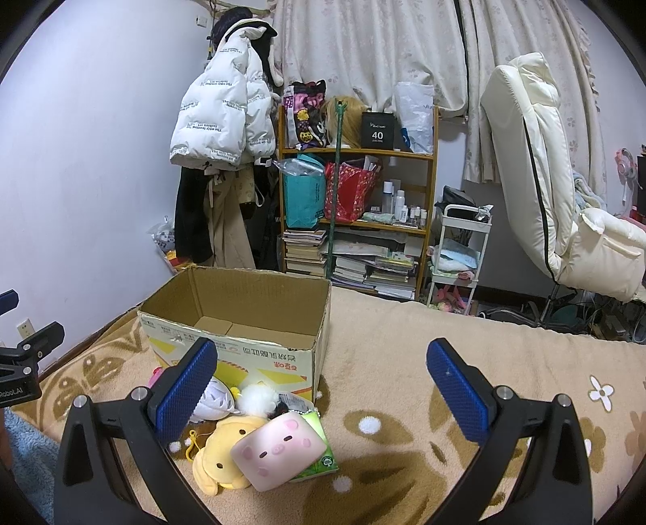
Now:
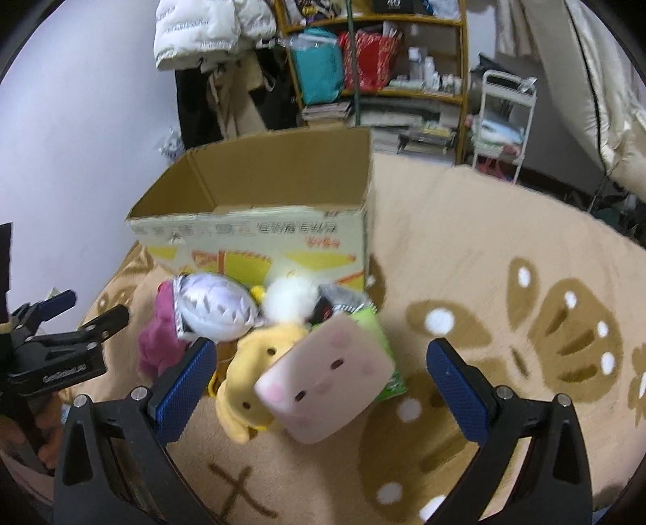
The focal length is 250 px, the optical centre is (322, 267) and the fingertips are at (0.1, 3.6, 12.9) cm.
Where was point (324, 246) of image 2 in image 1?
[286, 369]
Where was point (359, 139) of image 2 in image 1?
[320, 291]
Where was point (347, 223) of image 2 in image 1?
[302, 356]
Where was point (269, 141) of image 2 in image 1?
[254, 278]
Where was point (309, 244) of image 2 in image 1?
[276, 366]
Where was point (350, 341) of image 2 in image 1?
[297, 427]
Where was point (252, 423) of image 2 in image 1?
[221, 480]
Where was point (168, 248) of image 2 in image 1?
[168, 344]
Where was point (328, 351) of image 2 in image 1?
[283, 430]
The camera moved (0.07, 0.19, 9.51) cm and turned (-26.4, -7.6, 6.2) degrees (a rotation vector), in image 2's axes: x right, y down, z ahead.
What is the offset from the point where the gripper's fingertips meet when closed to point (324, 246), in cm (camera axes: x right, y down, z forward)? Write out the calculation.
Same point in image 1: (286, 369)
Lens distortion: small
Without the rotation = (286, 369) rotated by (26.4, 7.6, -6.2) degrees = (326, 250)
Shift in y = 250 - 246 = 4 px, too small to triangulate
Depth ~ 18.4 cm
Right of the camera = (x - centre x) * depth / focal length = (324 - 322) * 18.4 / 250 = 0.1 cm
Down from the camera = (y - centre y) * depth / focal length = (246 - 267) * 18.4 / 250 = -1.5 cm
From the fingertips = (right, down, depth) - fingertips = (0.1, -1.5, 18.4) - (0.1, 3.6, 12.9) = (0.0, -5.1, 5.5) cm
Between the fingers? no
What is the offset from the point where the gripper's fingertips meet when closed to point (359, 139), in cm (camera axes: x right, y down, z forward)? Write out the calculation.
Same point in image 1: (320, 291)
Lens distortion: too large to triangulate
Depth ~ 24.4 cm
Right of the camera ~ 4.1 cm
Down from the camera ~ -14.0 cm
From the fingertips = (right, down, depth) - fingertips = (4.1, -14.0, 24.4) - (0.1, 3.6, 12.9) = (4.0, -17.6, 11.5) cm
Between the fingers? no
